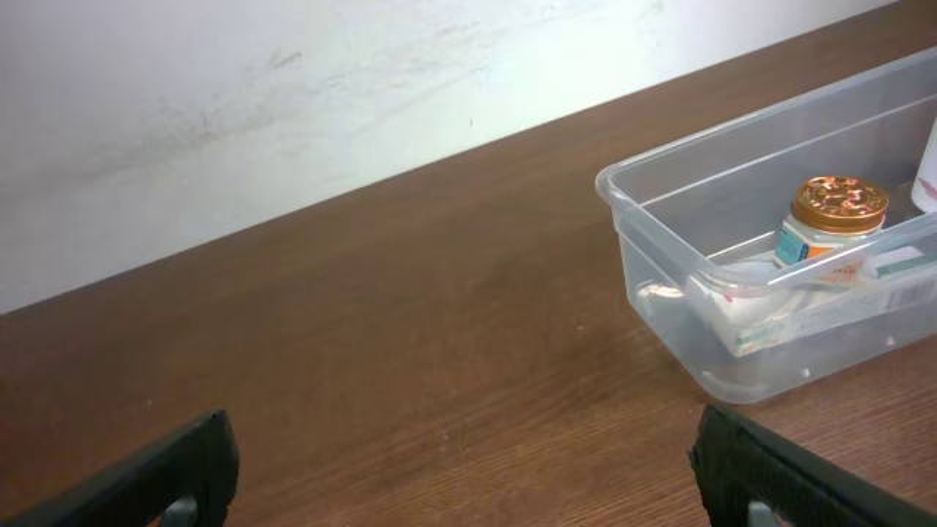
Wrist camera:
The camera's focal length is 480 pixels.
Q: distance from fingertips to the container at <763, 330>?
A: 7.1 inches
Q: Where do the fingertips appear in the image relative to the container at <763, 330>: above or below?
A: below
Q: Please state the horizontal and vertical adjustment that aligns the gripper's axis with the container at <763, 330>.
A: 5.3 inches right, then 1.9 inches down
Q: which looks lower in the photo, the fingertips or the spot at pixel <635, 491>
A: the spot at pixel <635, 491>
